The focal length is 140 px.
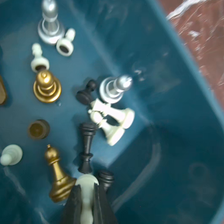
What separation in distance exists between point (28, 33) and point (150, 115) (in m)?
0.145

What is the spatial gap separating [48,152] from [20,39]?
102mm

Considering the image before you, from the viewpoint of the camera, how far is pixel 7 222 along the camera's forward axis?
0.281 ft

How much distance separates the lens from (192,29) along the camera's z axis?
207 mm

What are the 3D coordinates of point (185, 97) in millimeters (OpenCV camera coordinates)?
(55, -10, 123)

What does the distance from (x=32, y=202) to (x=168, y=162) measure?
0.426ft

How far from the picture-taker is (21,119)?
0.382 ft

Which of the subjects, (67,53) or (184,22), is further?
(184,22)

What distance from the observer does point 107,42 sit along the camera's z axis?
0.145 m

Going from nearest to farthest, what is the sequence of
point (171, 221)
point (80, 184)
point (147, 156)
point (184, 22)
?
point (80, 184)
point (171, 221)
point (147, 156)
point (184, 22)

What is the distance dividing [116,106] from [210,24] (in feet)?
0.585

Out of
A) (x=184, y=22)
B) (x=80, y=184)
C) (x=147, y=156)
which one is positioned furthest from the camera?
(x=184, y=22)

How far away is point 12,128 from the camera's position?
0.113 metres

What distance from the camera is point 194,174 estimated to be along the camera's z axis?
130 millimetres

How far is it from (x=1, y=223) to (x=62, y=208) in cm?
5.3

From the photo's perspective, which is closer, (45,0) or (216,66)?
(45,0)

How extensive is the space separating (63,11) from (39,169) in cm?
14.6

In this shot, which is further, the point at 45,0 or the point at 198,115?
the point at 198,115

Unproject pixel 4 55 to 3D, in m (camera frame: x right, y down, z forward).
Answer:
(-0.098, -0.048, 0.114)

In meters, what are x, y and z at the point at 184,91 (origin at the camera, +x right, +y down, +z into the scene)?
(0.053, -0.015, 0.120)

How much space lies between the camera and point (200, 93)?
0.112 metres

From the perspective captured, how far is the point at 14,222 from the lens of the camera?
0.091 m

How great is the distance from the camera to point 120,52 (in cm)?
14.4
